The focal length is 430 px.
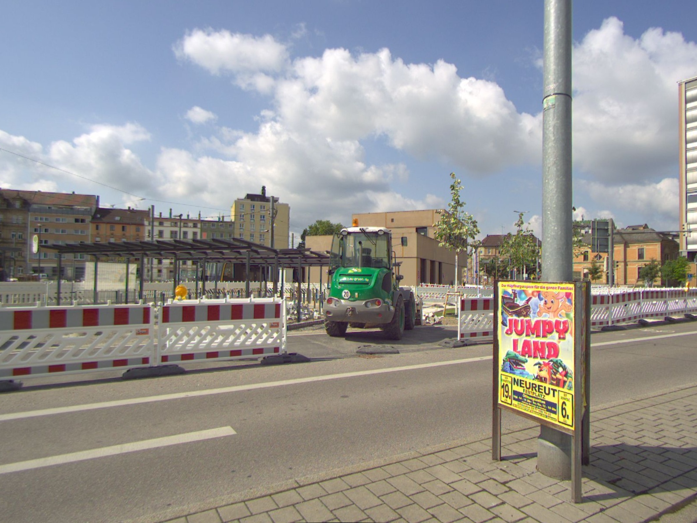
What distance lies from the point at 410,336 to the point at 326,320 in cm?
212

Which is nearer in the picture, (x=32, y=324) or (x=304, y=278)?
(x=32, y=324)

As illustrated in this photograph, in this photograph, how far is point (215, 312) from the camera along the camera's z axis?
7.18 m

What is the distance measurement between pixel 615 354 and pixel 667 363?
939 mm

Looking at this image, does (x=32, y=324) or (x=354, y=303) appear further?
(x=354, y=303)

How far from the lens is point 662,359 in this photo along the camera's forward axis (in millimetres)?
7582

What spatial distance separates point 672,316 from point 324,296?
14.1 metres

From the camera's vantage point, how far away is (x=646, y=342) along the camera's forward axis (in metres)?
9.58

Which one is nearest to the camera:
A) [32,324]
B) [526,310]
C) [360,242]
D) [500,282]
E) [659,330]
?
[526,310]

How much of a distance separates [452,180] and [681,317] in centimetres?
1004

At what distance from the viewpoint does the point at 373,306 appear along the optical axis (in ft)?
32.0

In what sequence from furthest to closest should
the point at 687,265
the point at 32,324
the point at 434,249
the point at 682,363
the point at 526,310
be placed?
the point at 687,265, the point at 434,249, the point at 682,363, the point at 32,324, the point at 526,310

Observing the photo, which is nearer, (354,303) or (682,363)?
(682,363)

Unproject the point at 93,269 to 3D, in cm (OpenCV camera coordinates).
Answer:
(-1078, 31, 1795)

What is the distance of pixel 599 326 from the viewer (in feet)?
42.6

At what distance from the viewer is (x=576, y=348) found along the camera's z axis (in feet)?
28.7

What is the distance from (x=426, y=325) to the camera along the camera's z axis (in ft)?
41.7

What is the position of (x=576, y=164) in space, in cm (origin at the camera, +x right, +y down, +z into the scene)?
(155, -63, 294)

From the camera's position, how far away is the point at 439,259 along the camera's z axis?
38158mm

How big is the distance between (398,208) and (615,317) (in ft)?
91.3

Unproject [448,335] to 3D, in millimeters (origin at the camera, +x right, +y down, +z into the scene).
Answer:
(2471, 1776, 10691)

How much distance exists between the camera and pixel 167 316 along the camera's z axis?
22.2 ft

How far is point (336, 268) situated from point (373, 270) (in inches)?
36.2
